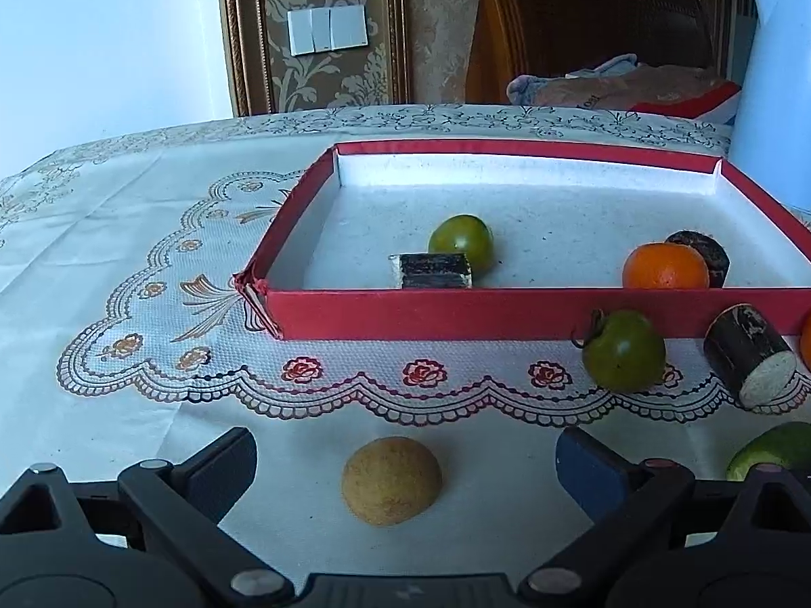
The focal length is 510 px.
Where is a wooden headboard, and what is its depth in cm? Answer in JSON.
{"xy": [554, 12], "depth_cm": 118.1}
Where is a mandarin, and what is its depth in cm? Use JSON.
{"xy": [655, 266], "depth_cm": 21.3}
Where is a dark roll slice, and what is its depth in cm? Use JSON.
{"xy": [719, 256], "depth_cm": 23.6}
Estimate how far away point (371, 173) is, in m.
0.367
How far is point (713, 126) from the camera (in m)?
0.587
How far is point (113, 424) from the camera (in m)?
0.186
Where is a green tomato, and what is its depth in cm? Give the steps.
Pixel: (467, 235)
Edge pixels: (437, 227), (494, 255)
Size in pixels = sqrt((494 - 437)**2 + (255 - 227)**2) = 64 px
True size ~ 3.3 cm
Depth = focal length * true size / size in pixels = 510 * 3.3 / 64 = 26.3 cm
